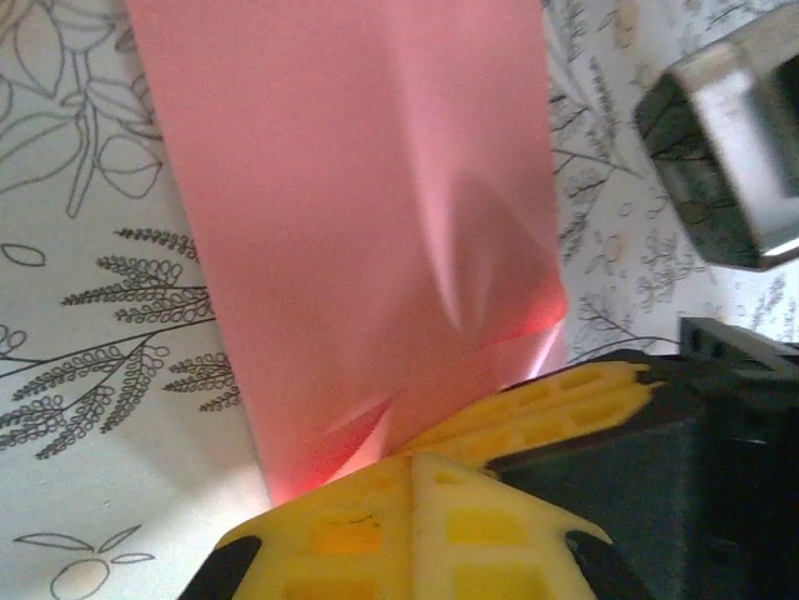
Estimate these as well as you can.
Right now, the pink sheet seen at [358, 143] is 69mm from the gripper tips.
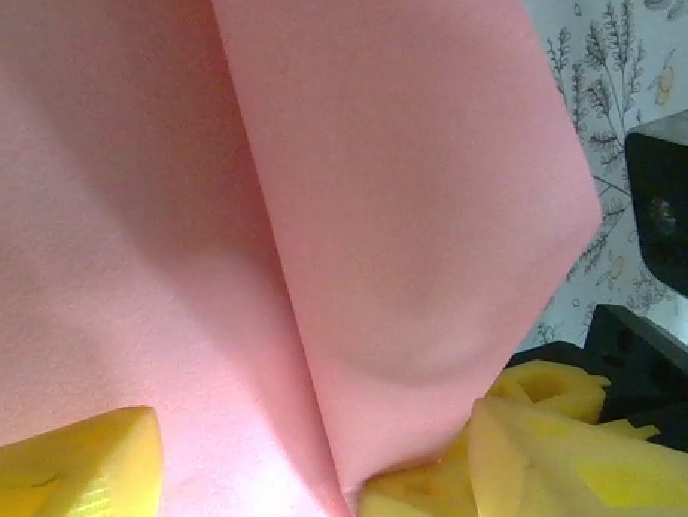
Right now, the pink sheet seen at [82, 254] is 47mm from the gripper tips.
